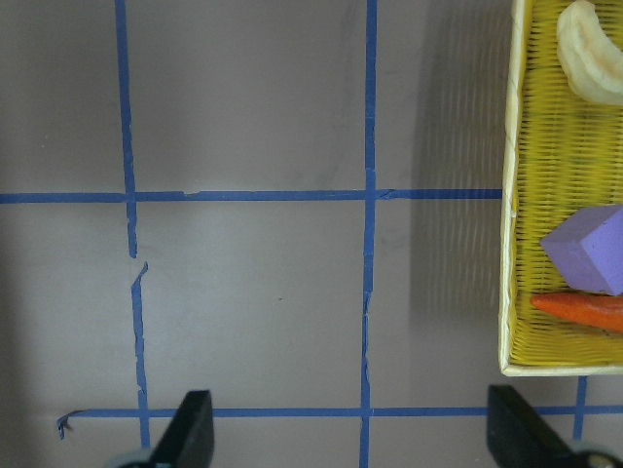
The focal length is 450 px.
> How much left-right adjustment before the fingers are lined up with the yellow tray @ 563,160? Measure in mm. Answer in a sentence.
Relative to the jaws, the side-to-side position of the yellow tray @ 563,160 is 232 millimetres to the right.
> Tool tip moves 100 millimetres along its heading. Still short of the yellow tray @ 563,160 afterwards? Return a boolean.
True
